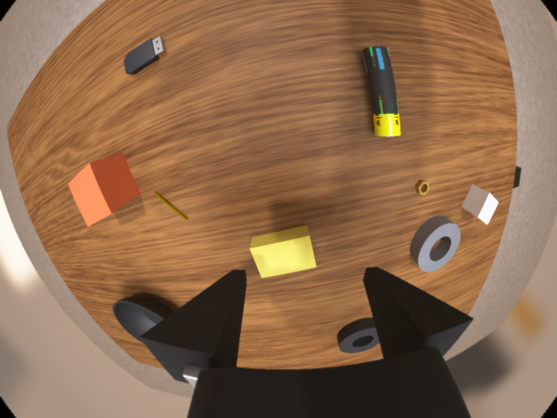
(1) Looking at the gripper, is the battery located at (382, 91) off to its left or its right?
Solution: right
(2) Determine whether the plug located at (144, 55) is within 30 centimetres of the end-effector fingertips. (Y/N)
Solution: Y
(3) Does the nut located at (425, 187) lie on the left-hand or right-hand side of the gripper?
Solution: right
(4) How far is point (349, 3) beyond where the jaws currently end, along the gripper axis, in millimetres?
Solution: about 66 millimetres
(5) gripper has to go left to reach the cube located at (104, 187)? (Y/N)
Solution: Y
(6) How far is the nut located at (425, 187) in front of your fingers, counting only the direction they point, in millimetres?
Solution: about 68 millimetres
